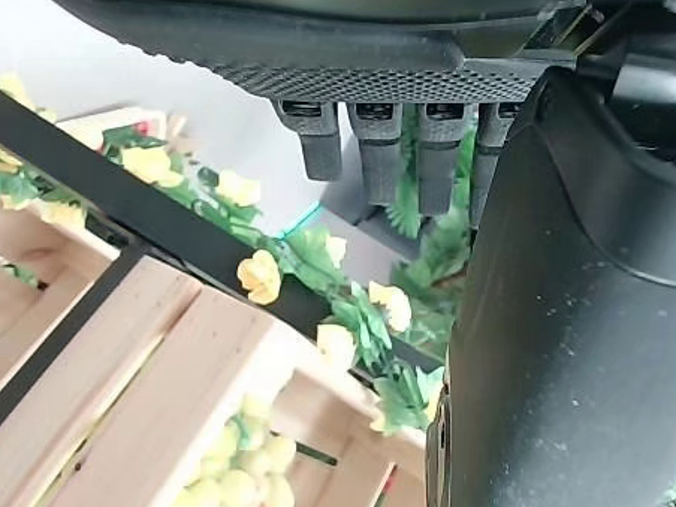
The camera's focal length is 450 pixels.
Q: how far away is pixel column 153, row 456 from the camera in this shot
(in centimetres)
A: Roughly 24.5 centimetres.
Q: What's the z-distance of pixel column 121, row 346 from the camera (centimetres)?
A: The depth is 30.2 centimetres.
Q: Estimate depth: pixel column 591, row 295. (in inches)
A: Somewhere near 2.0 inches.
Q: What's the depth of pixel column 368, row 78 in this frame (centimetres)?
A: About 8.3 centimetres from the camera.
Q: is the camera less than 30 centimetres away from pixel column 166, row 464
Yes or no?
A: Yes
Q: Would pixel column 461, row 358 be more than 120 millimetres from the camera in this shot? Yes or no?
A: No
